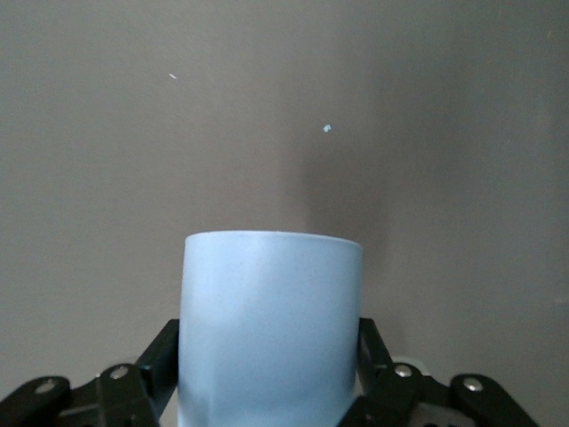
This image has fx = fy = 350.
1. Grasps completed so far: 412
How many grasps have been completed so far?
412 grasps
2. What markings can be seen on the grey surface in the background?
A few tiny pale specks
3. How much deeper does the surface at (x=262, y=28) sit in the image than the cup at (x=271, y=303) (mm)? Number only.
206
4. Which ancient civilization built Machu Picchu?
The Inca
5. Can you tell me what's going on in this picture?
A pale blue, cup-like object sits between the black jaws of a gripper, in front of a plain grey surface.
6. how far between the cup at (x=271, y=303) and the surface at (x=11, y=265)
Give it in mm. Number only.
321
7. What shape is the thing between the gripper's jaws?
It is roughly a cylinder.
